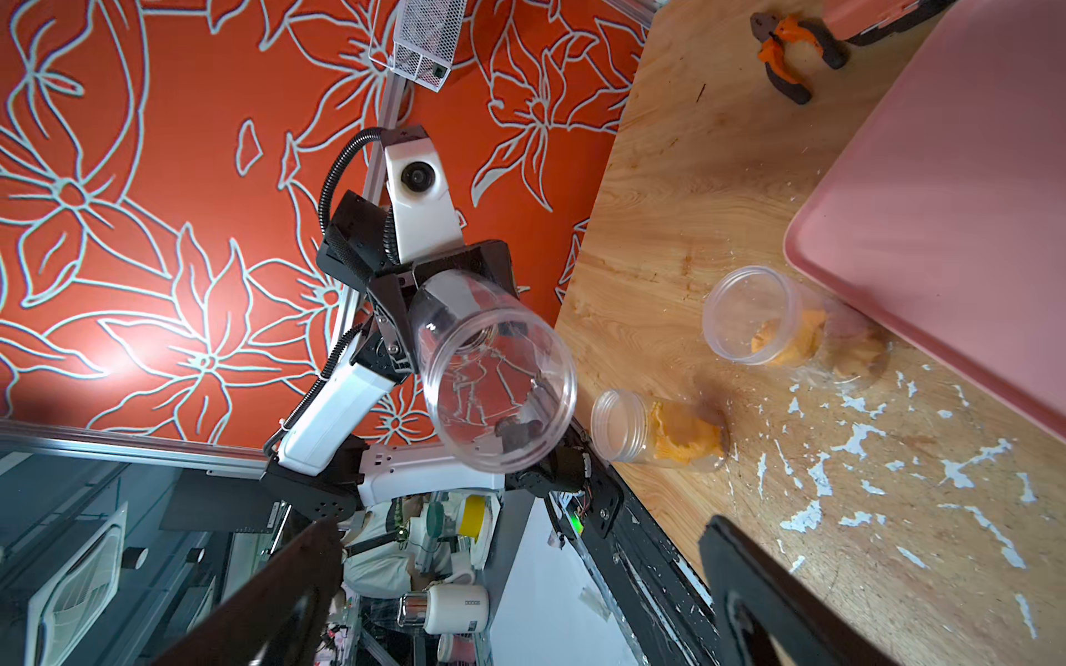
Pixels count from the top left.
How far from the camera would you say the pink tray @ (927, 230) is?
269 millimeters
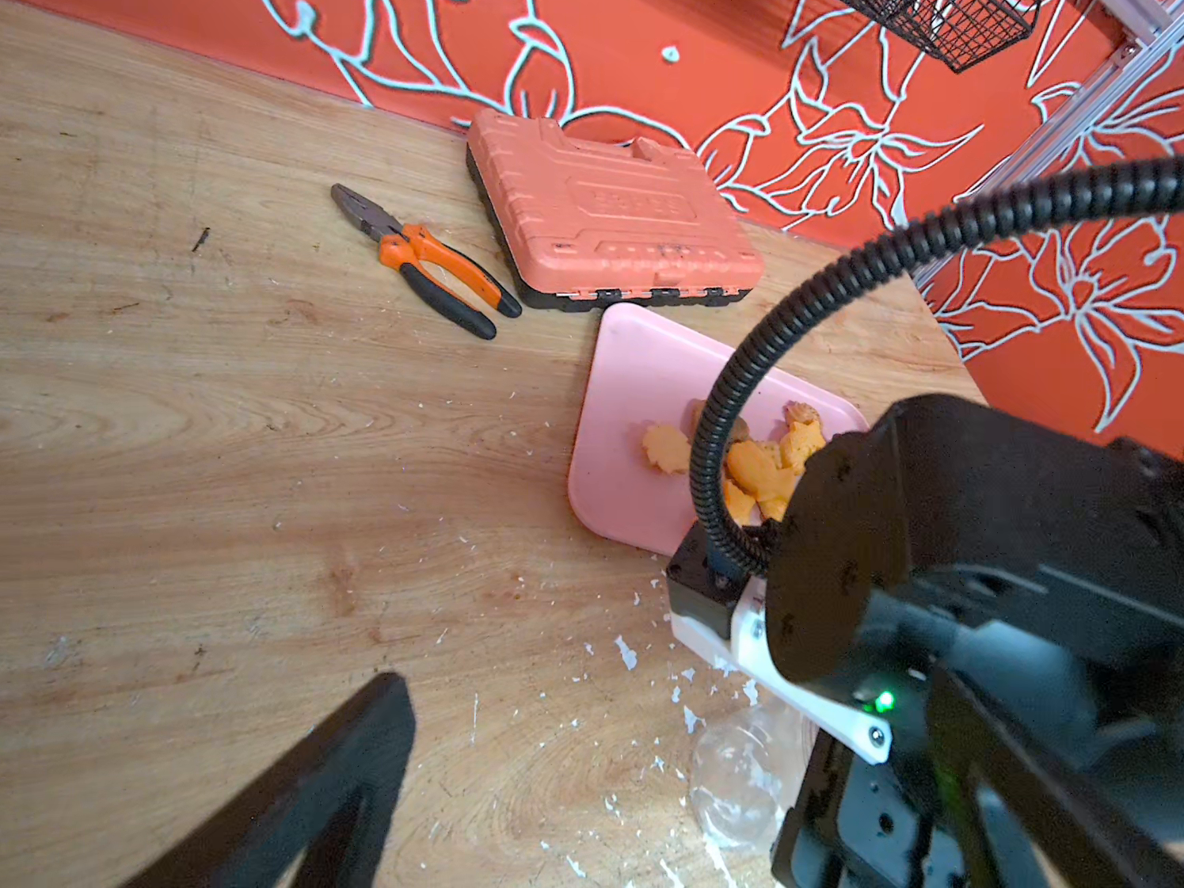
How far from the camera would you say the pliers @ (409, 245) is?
407 millimeters
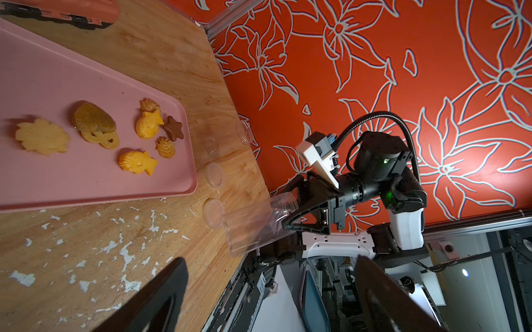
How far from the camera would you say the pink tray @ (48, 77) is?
253 millimeters
